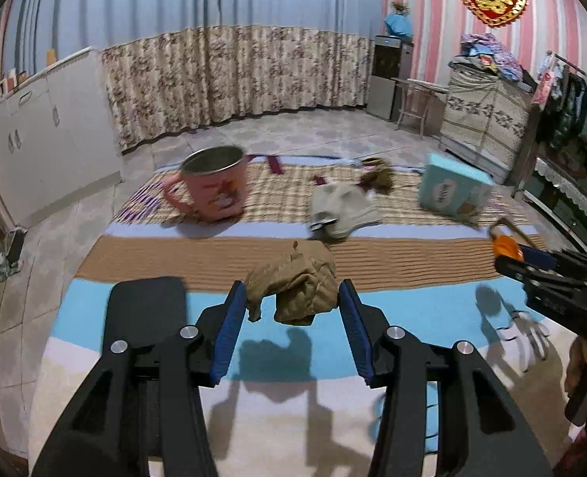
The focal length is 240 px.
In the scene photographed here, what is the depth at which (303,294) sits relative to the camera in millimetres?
106

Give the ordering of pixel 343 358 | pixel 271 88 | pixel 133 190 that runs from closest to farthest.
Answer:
pixel 343 358 → pixel 133 190 → pixel 271 88

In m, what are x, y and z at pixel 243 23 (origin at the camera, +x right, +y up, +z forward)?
(-0.430, 1.866, 1.469)

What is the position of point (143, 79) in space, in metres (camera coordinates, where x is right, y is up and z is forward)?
(-1.206, 1.255, 1.362)

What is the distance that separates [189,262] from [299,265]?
0.16m

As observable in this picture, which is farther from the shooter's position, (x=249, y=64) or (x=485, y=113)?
(x=249, y=64)

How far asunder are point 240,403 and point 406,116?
2.87 metres

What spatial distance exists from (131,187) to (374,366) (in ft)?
5.19

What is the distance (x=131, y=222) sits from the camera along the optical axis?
0.885 feet

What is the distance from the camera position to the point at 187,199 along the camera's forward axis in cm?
30.7

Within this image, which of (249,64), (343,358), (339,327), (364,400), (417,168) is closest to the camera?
(364,400)

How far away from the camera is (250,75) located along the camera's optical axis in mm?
1864

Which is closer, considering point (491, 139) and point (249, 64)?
point (491, 139)

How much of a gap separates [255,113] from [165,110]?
0.89 metres

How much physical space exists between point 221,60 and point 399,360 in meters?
2.26

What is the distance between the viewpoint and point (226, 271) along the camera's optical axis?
22.5 centimetres

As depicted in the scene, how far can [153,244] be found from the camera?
245mm

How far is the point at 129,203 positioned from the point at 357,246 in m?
0.32

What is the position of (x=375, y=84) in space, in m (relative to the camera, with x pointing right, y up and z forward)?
(0.962, 1.771, 2.298)

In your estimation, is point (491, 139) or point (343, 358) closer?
point (343, 358)

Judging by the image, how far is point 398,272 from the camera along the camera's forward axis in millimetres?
230

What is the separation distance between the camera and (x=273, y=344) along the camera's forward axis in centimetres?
17.5

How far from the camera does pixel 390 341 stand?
69 mm
